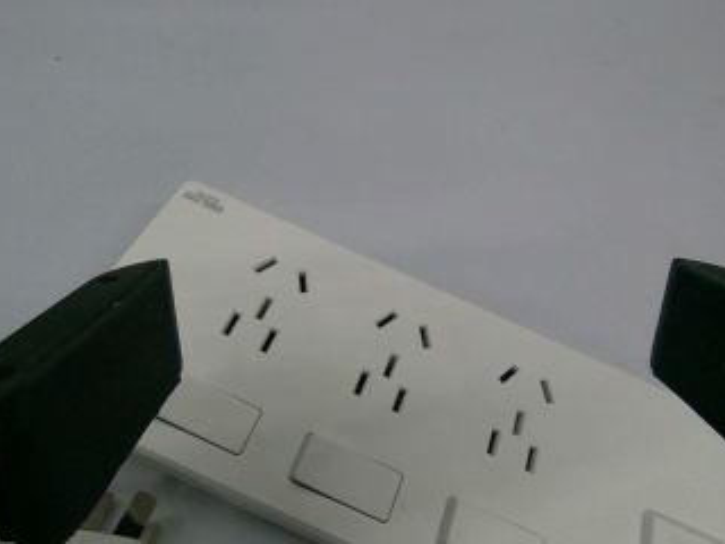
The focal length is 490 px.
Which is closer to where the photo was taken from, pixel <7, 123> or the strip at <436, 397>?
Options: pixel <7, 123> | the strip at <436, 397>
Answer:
the strip at <436, 397>
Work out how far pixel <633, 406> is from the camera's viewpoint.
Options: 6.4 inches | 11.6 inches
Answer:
6.4 inches
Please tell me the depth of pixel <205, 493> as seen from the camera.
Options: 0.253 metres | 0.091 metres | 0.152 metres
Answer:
0.152 metres
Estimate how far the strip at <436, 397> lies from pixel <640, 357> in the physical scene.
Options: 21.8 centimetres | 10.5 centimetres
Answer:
10.5 centimetres
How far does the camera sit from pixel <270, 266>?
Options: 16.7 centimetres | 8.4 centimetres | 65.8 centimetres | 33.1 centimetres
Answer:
16.7 centimetres
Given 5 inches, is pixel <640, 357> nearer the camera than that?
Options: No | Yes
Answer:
No
